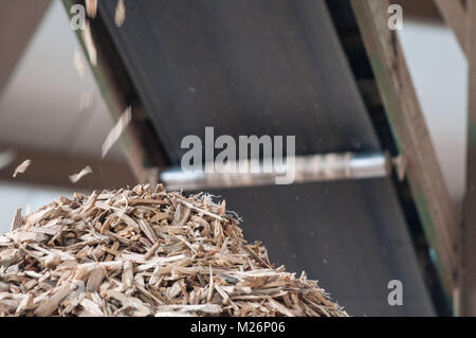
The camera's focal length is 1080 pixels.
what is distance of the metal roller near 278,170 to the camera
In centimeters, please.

around 298.1 centimeters

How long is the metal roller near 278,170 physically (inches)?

around 24.4 inches

